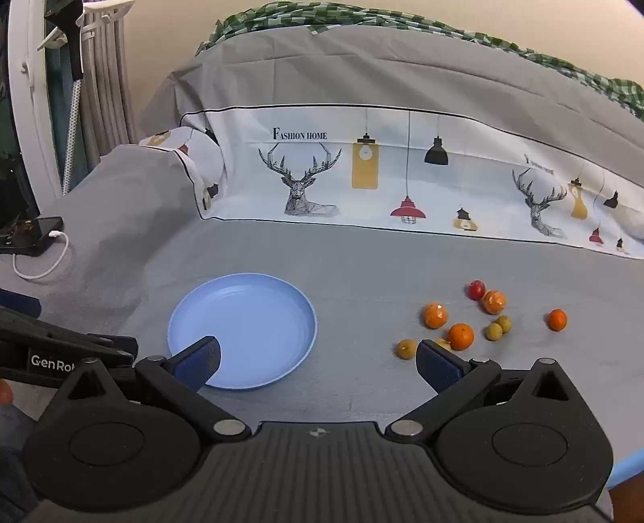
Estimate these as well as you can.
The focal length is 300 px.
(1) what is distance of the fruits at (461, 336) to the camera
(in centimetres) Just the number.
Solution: 37.0
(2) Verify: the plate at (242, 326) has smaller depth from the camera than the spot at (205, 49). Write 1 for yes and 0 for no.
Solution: 1
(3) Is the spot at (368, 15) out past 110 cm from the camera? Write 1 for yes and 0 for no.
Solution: 0
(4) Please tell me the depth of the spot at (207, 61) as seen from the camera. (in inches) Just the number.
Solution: 23.0
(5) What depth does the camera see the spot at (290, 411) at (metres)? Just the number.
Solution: 0.309
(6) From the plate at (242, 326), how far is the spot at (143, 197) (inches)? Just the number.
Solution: 11.1
